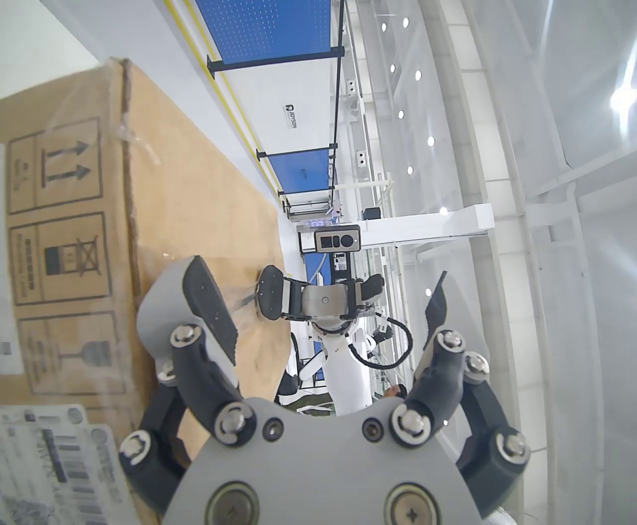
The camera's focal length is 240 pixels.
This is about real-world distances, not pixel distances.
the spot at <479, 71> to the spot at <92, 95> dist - 649 cm
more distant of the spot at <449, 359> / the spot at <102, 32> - The spot at <102, 32>
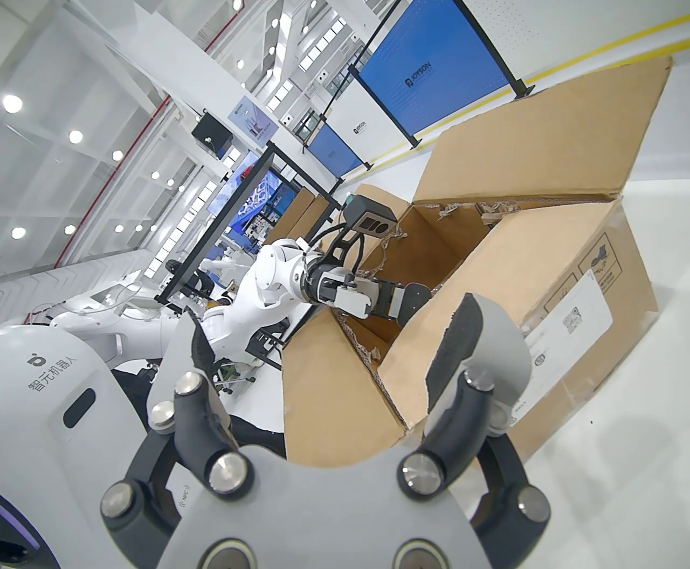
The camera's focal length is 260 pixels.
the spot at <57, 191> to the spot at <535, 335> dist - 576 cm
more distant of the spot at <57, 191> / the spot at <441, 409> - The spot at <57, 191>
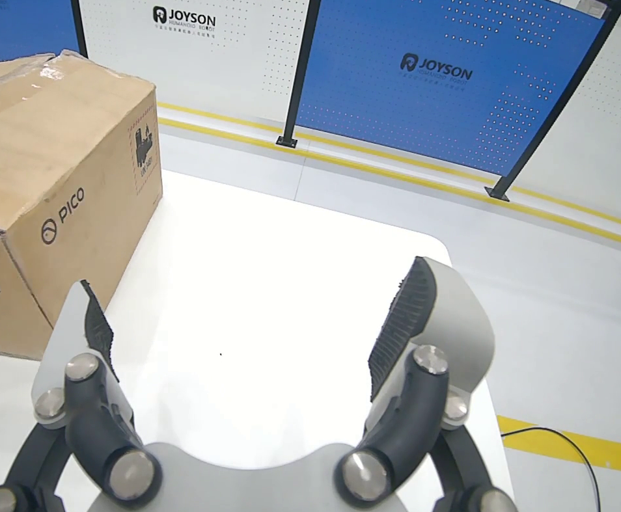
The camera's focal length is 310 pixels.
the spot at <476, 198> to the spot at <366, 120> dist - 88 cm
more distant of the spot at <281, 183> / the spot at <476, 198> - The spot at <476, 198>
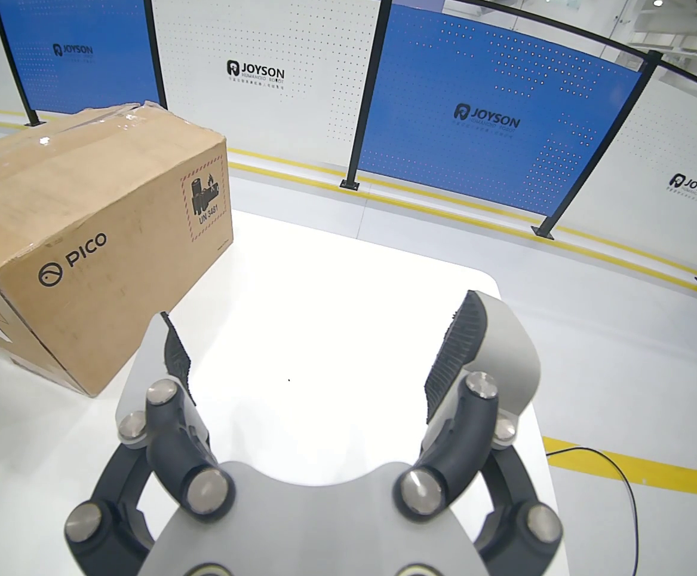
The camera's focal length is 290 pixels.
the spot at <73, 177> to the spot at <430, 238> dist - 180 cm
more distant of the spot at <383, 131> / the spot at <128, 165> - The spot at <383, 131>
